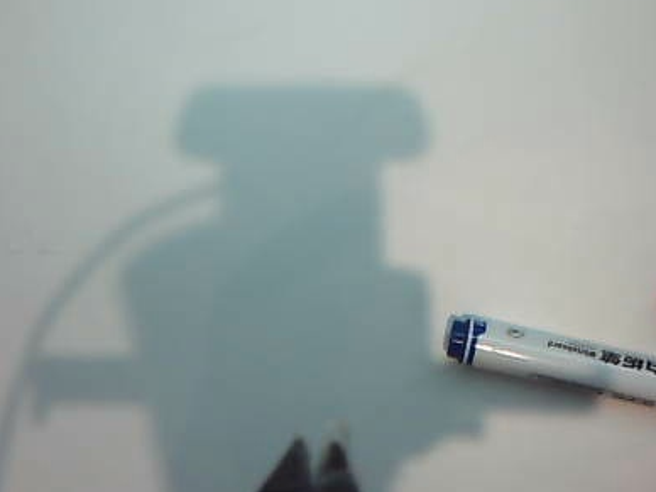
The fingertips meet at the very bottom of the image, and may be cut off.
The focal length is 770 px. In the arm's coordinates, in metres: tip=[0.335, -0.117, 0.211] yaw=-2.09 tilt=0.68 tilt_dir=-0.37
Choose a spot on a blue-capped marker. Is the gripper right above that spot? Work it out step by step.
Blue-capped marker: pixel (489, 344)
Where the gripper would land: (418, 358)
Gap right in the picture ≈ 0.025 m
Gap up in the picture ≈ 0.006 m
Picture right, in the arm's axes = (cos(yaw), sin(yaw)) = (cos(-2.09), sin(-2.09)) = (-0.496, -0.868)
Picture up, in the arm's axes = (-sin(yaw), cos(yaw)) = (0.868, -0.496)
Move = gap right * picture right + gap up * picture up = 0.025 * (-0.496, -0.868) + 0.006 * (0.868, -0.496) = (-0.007, -0.025) m
New position = tip + move = (0.335, -0.117) + (-0.007, -0.025) = (0.328, -0.142) m
Length of the move = sqrt((-0.007)^2 + (-0.025)^2) = 0.026 m
Lined up (within 0.02 m)? 0.026 >= 0.02, so no
